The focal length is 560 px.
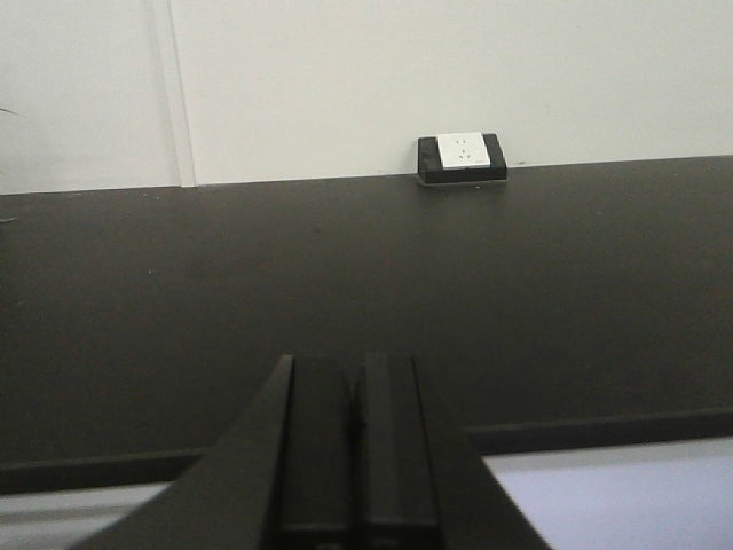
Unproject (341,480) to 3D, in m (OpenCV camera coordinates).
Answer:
(-0.002, 0.033, 0.083)

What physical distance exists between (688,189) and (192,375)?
2.689 feet

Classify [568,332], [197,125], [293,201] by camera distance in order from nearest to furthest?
[568,332]
[293,201]
[197,125]

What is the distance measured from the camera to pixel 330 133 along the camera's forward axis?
1.023m

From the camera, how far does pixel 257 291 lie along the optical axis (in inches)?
23.56

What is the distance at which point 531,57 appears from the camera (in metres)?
1.015

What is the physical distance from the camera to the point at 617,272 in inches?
23.96

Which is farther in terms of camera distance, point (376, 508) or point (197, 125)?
point (197, 125)

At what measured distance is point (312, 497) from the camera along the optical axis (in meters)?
0.080

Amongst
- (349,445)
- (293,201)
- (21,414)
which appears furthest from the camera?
(293,201)

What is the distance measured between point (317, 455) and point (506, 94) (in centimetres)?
103.9

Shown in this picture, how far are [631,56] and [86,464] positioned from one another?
1071 mm

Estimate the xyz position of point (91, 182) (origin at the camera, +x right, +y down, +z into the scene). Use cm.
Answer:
(-46.4, -12.1, 100.3)

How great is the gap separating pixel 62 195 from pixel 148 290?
519mm

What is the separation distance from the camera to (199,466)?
0.082 metres

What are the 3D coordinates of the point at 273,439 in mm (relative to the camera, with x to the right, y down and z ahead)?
(-12, 29, 87)

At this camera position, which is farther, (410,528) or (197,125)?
(197,125)

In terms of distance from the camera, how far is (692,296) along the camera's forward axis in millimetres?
551

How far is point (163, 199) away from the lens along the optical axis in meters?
0.958

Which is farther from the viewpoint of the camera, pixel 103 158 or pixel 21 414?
pixel 103 158

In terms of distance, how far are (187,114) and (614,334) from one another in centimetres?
77.2

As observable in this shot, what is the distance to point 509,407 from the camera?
0.398 meters

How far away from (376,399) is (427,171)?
914mm
